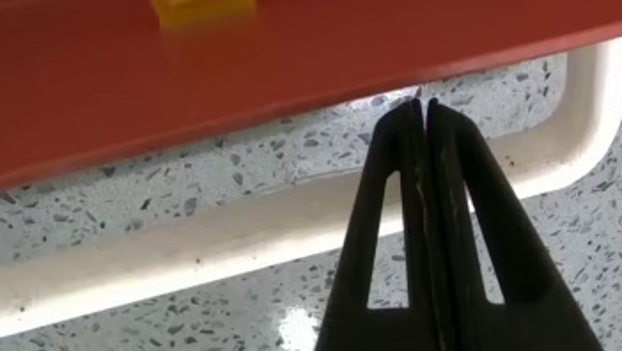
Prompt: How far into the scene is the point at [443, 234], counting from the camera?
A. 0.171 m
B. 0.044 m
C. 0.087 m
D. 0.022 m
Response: C. 0.087 m

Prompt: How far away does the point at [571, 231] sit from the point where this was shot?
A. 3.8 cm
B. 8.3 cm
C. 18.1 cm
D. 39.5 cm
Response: C. 18.1 cm

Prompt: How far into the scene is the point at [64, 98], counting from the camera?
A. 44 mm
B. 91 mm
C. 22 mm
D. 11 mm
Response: B. 91 mm

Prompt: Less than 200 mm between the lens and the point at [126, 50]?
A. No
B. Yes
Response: B. Yes

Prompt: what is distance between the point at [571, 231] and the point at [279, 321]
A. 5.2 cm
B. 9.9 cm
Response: B. 9.9 cm

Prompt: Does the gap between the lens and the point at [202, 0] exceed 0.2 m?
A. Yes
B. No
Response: B. No

